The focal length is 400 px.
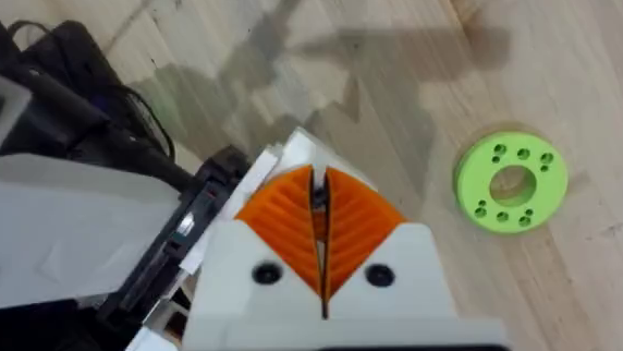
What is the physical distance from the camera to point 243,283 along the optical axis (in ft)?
0.46

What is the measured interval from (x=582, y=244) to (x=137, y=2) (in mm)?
454

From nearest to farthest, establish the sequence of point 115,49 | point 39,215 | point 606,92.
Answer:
point 39,215, point 606,92, point 115,49

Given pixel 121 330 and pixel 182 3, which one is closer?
pixel 121 330

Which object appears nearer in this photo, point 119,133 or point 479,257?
point 119,133

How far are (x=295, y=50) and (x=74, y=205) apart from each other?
0.790ft

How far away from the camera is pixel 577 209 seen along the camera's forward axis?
35.4 centimetres

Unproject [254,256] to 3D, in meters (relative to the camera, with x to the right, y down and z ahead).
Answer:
(-0.022, 0.031, 0.151)

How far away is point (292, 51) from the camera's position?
1.125 ft

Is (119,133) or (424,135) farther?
(424,135)

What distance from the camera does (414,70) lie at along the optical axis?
1.102 feet

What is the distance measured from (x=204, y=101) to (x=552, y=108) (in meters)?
0.30

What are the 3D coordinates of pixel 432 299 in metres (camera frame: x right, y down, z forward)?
(0.038, 0.039, 0.125)

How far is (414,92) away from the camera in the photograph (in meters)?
0.34

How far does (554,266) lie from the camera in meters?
0.37

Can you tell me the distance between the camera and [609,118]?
330mm

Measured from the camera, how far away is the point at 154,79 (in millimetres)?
365

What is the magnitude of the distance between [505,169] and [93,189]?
32.1cm

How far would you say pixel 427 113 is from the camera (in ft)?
1.13

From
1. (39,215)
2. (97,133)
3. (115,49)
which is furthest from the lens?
(115,49)

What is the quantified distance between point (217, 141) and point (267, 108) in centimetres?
5.8

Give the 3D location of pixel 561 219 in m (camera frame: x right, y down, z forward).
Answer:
(0.225, 0.040, 0.359)

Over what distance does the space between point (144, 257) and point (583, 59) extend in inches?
13.82
